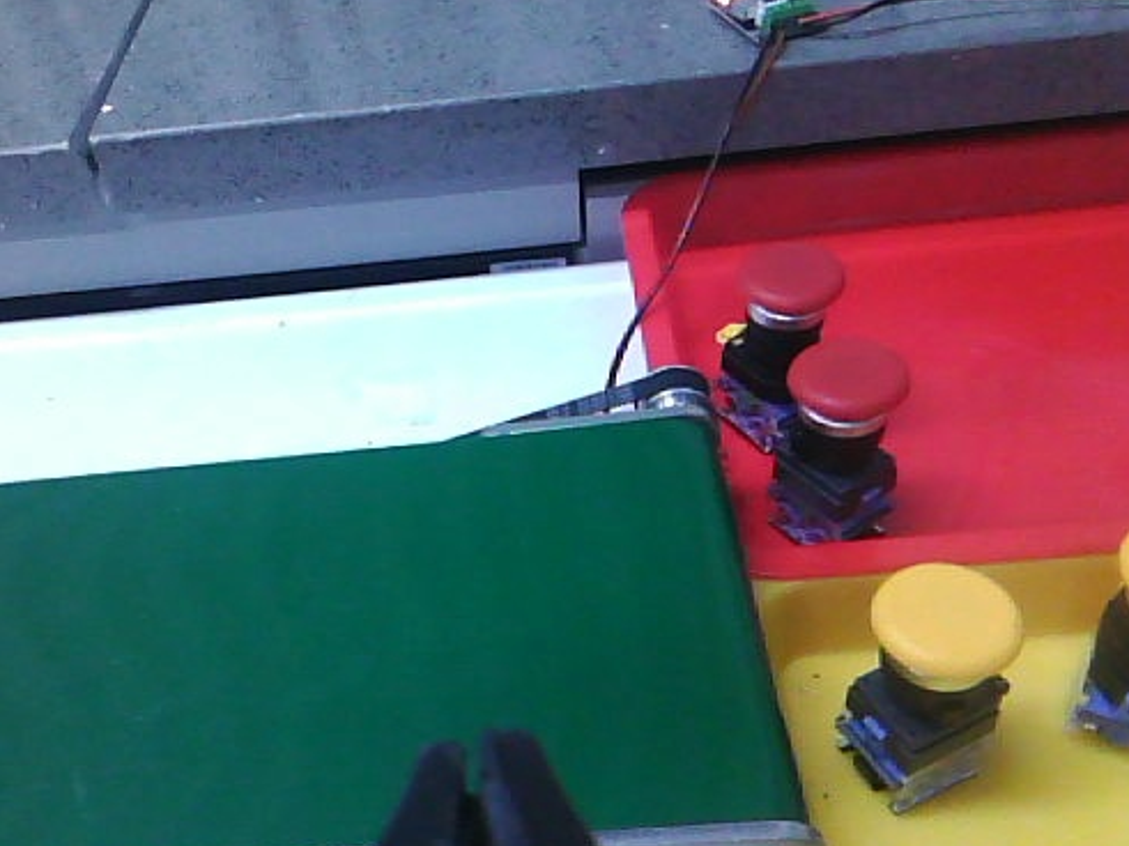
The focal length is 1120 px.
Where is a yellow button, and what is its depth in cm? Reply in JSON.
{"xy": [946, 624], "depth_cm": 29.7}
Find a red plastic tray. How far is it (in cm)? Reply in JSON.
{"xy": [1033, 267], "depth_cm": 50.8}
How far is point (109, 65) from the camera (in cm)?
55.6
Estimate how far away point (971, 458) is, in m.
0.432
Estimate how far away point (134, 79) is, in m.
0.542
